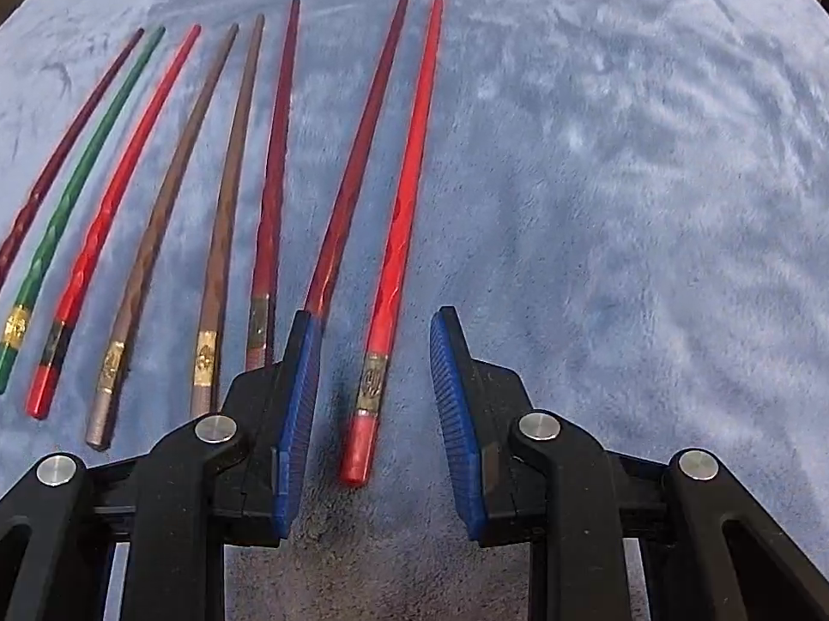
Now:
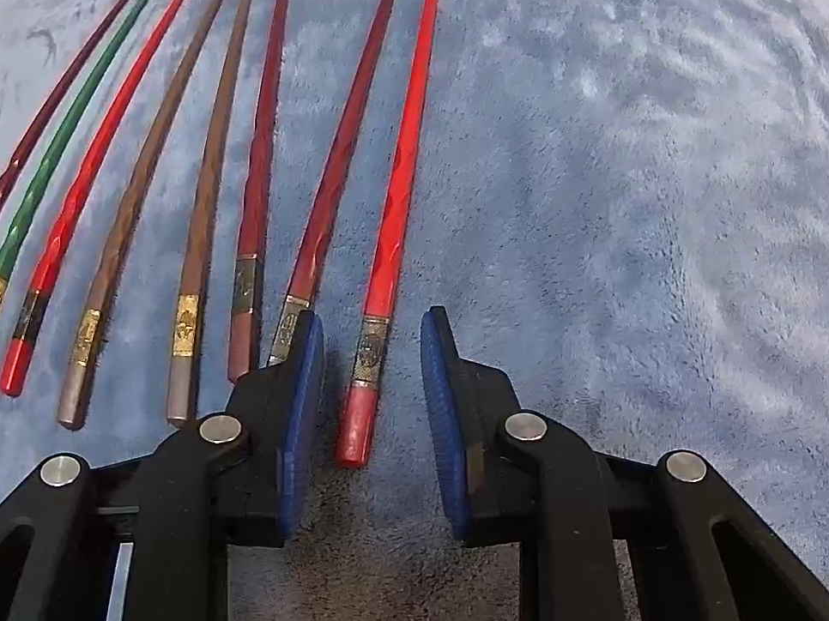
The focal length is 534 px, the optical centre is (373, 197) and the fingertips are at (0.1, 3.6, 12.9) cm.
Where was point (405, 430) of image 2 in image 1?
[402, 453]
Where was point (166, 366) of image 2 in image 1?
[188, 395]
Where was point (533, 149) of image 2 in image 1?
[520, 200]
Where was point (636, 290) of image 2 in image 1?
[610, 331]
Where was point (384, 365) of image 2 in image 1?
[384, 396]
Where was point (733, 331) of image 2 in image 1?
[698, 368]
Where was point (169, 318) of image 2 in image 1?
[189, 351]
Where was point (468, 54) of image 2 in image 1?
[464, 106]
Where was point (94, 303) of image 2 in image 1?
[118, 335]
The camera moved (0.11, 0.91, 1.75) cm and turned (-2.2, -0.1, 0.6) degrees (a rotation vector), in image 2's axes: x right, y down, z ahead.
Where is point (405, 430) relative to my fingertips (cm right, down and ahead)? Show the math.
In image 1: (402, 453)
Lens distortion: too large to triangulate
Depth by eye ≈ 12.2 cm
Right of the camera ≈ 0.8 cm
Down from the camera ≈ 5.7 cm
From the fingertips = (right, down, depth) − fingertips = (0.8, 5.7, 12.2) − (0.1, 3.6, 12.9) = (0.7, 2.1, -0.7) cm
Between the fingers? no
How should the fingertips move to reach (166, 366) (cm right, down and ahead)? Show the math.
In image 1: (188, 395)
Lens distortion: large, but it has little effect on this depth
With the camera's turn undone = (188, 395) rotated by (2.2, 0.1, -0.6) degrees = (193, 374)
Parallax in x = 193 − 166 = 27 px
Pixels from centre = 193 − 373 = -180 px
Depth = (focal length × move right − pixels from centre × move ahead) / parallax = (534 × 0.11 − (-180) × 1.75) / 27 = (58.74 − (-315)) / 27 = 373.74 / 27 = 13.8 cm
Right of the camera ≈ -5.9 cm
Down from the camera ≈ 4.9 cm
From the fingertips = (right, down, depth) − fingertips = (-5.9, 4.9, 13.8) − (0.1, 3.6, 12.9) = (-6.0, 1.3, 0.9) cm
Between the fingers? no
